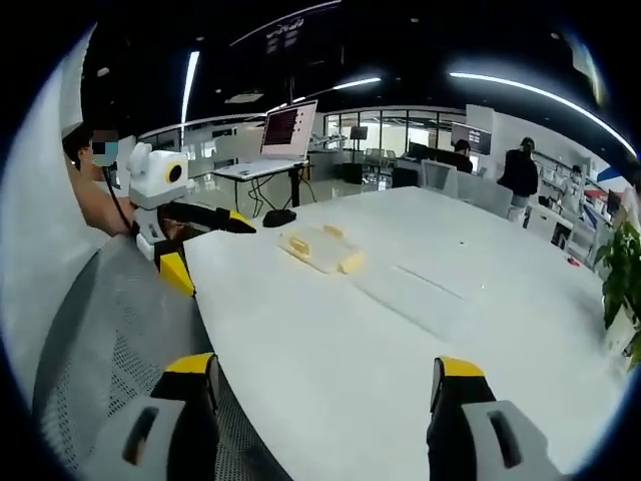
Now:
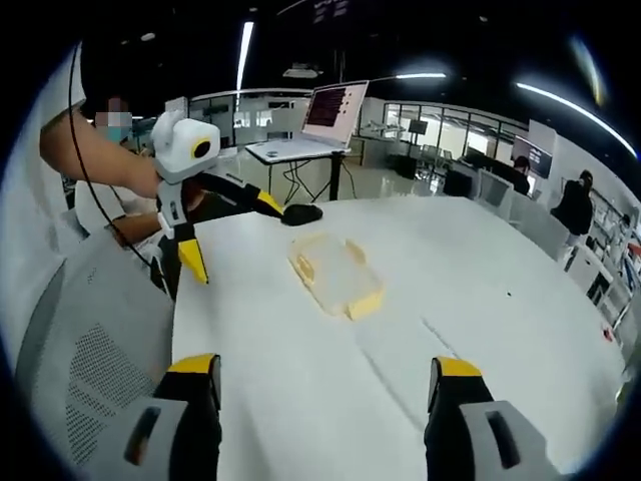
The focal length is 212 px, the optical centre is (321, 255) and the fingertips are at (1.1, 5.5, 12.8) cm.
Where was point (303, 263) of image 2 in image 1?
[298, 243]
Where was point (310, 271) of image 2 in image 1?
[305, 247]
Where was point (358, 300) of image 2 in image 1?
[346, 259]
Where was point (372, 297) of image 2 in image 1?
[357, 255]
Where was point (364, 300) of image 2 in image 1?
[351, 258]
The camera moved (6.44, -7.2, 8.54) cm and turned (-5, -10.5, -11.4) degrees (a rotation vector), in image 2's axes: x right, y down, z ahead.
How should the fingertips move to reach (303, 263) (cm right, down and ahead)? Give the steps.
Match in image 1: (298, 243)
Lens distortion: small
With the camera's turn undone = (298, 243) rotated by (5, 10.5, 11.4) degrees = (341, 224)
Disparity in y = 224 - 263 = -39 px
Pixels from centre = 224 - 255 = -31 px
Depth = (focal length × move down - pixels from centre × move ahead) / disparity = (212 × (-7.2) - (-31) × 8.54) / (-39) = (-1526.4 - (-264.74)) / (-39) = -1261.66 / (-39) = 32.4 cm
Right of the camera = (x - centre x) × depth / focal length = (303 - 321) × 32.4 / 212 = -2.8 cm
Down from the camera = (y - centre y) × depth / focal length = (263 - 255) × 32.4 / 212 = 1.2 cm
From the fingertips = (right, down, depth) - fingertips = (-2.8, 1.2, 32.4) - (1.1, 5.5, 12.8) = (-3.9, -4.3, 19.6) cm
Between the fingers? no
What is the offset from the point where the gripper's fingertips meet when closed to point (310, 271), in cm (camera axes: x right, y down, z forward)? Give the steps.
Match in image 1: (305, 247)
Lens distortion: small
With the camera's turn undone = (305, 247) rotated by (5, 10.5, 11.4) degrees = (348, 229)
Disparity in y = 229 - 271 = -42 px
Pixels from centre = 229 - 255 = -26 px
Depth = (focal length × move down - pixels from centre × move ahead) / disparity = (212 × (-7.2) - (-26) × 8.54) / (-42) = (-1526.4 - (-222.04)) / (-42) = -1304.36 / (-42) = 31.1 cm
Right of the camera = (x - centre x) × depth / focal length = (310 - 321) × 31.1 / 212 = -1.6 cm
Down from the camera = (y - centre y) × depth / focal length = (271 - 255) × 31.1 / 212 = 2.3 cm
From the fingertips = (right, down, depth) - fingertips = (-1.6, 2.3, 31.1) - (1.1, 5.5, 12.8) = (-2.7, -3.2, 18.3) cm
Between the fingers? no
